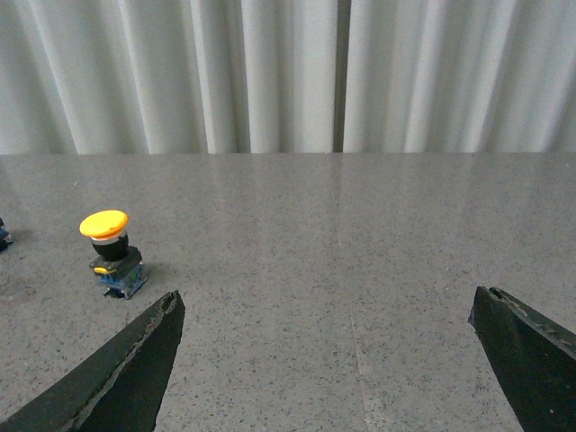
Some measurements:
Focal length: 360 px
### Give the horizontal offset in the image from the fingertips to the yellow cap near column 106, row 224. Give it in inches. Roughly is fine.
left: 7

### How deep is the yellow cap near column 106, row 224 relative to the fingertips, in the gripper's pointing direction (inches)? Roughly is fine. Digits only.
7

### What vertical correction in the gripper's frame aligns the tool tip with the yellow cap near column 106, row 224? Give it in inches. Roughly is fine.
down: 3

